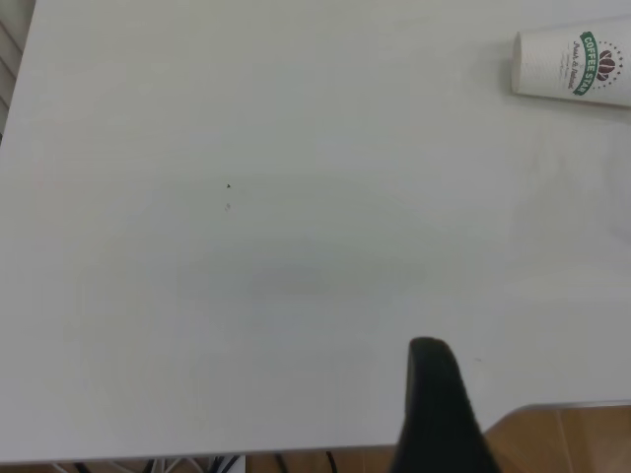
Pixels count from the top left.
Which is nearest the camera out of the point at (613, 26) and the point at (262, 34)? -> the point at (613, 26)
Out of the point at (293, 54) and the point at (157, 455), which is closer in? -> the point at (157, 455)
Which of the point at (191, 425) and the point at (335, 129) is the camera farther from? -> the point at (335, 129)
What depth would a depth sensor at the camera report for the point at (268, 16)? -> about 0.645 metres
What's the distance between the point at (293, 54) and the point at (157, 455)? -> about 0.401 metres
